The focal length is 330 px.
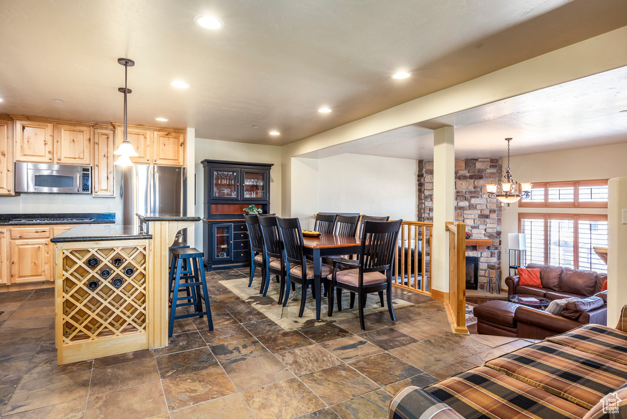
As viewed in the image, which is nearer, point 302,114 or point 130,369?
point 130,369

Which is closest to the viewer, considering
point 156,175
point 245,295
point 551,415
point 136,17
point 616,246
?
point 551,415

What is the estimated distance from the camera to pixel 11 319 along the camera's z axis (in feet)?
10.8

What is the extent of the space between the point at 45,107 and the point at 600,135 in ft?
27.4

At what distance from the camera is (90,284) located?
2.40 m

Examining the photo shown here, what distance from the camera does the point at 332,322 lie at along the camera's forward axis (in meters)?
3.19

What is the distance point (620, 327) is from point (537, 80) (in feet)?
6.21

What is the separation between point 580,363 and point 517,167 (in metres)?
7.55

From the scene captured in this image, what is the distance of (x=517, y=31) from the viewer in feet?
7.61

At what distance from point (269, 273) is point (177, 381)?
6.57 feet

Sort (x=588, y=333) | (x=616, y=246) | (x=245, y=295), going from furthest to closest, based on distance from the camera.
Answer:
(x=245, y=295) → (x=616, y=246) → (x=588, y=333)

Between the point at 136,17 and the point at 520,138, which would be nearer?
the point at 136,17

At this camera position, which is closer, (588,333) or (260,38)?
(588,333)

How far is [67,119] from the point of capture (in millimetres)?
4758

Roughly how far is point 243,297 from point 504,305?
3.69 metres

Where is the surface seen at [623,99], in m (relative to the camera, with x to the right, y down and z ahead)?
(3.32, -1.18, 3.58)

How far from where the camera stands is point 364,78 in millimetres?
3215

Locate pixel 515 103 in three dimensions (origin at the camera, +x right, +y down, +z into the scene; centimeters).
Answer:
(185, -97, 306)

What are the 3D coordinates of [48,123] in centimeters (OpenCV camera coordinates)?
(-373, -120, 470)

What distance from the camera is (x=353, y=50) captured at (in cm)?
264

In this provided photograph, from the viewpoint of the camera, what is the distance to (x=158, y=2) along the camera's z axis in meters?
2.02

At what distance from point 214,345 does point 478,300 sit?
6.79 meters

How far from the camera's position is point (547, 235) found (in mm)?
7543
